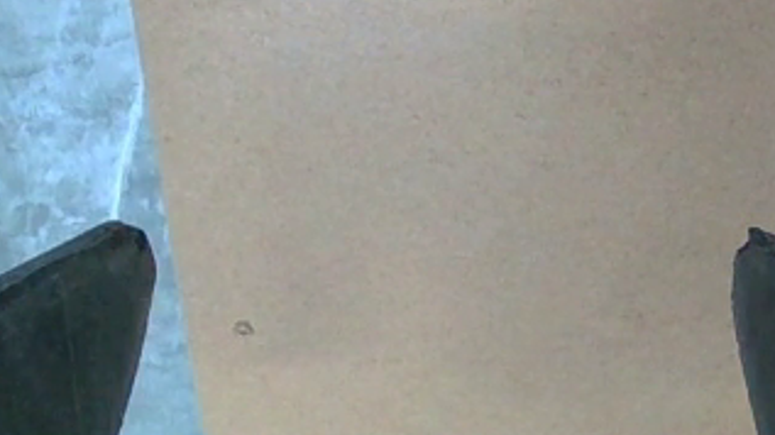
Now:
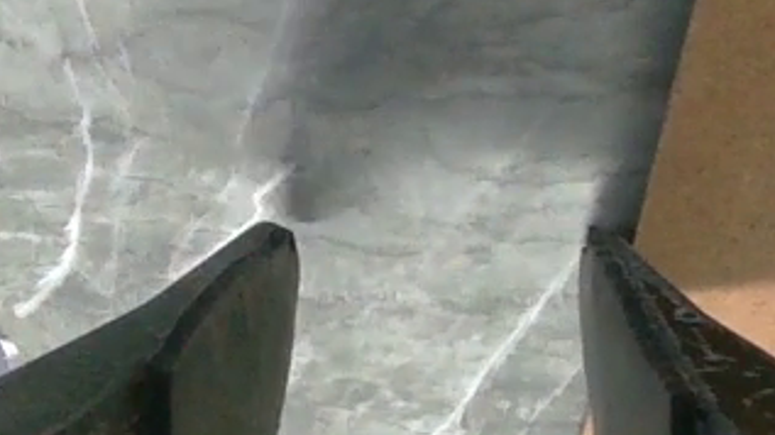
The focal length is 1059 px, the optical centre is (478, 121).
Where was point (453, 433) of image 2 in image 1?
hidden
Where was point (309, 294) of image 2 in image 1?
out of view
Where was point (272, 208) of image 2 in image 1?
out of view
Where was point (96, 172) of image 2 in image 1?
out of view
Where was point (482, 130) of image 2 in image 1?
out of view
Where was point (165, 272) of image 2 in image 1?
out of view
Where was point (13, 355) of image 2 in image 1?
out of view
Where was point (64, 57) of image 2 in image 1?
out of view
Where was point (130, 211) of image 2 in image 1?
out of view
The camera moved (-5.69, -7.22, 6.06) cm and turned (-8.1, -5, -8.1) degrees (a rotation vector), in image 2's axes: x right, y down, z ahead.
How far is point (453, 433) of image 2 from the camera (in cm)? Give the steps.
Same point in image 1: hidden, so can't triangulate
Depth ≈ 18.5 cm
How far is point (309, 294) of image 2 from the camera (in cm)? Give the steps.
Same point in image 1: out of view, so can't triangulate
Depth ≈ 16.8 cm
